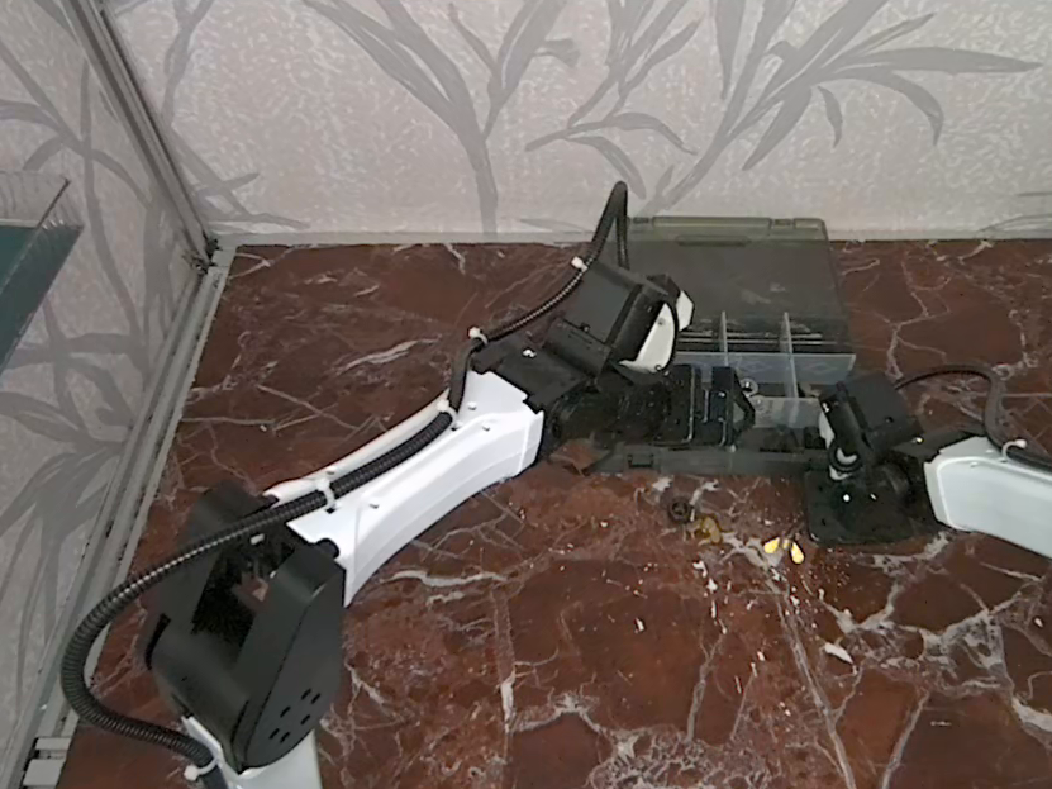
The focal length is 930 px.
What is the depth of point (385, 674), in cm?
87.8
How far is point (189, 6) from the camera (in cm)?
101.9
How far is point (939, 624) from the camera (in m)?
0.913
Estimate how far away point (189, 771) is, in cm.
51.8
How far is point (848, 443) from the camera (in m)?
0.808
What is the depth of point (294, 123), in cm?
114.1
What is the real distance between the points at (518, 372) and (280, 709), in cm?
24.9
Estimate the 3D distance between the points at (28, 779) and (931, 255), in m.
1.147
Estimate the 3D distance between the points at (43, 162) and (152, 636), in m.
0.658
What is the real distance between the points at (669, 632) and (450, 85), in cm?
66.3
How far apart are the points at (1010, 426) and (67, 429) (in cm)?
104.1
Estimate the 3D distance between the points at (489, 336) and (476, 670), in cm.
37.9
